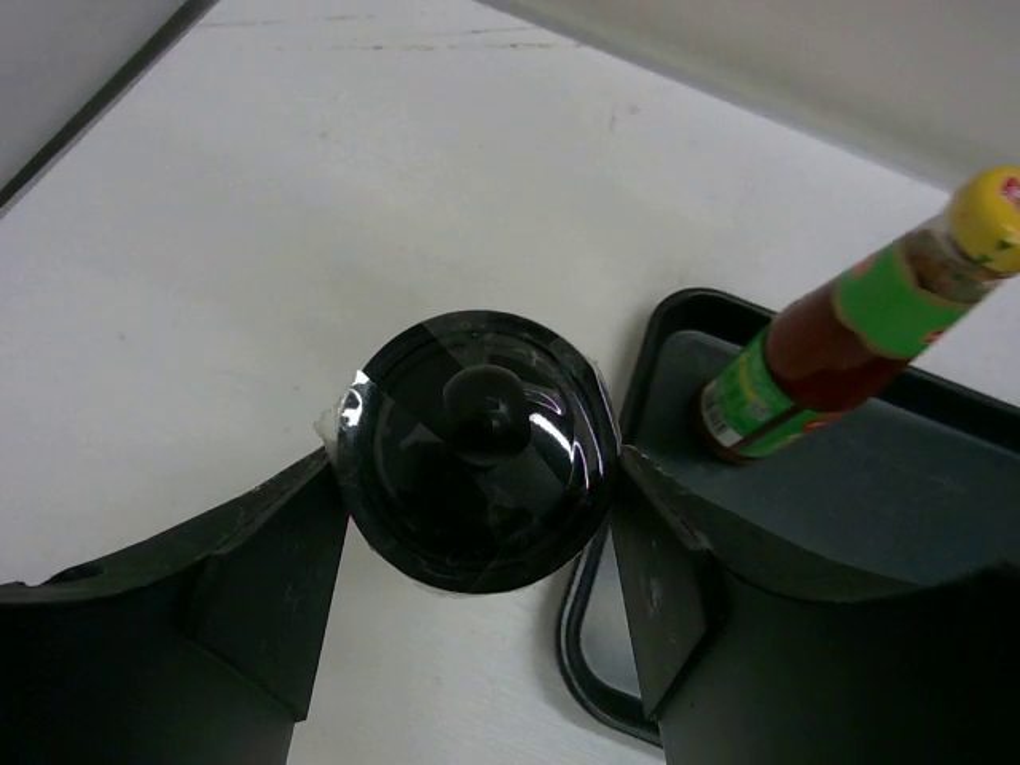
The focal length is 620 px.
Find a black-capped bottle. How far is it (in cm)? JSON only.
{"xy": [480, 439], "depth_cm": 11.2}
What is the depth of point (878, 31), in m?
0.405
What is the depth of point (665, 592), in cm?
9.7
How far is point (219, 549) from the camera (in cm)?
8.5
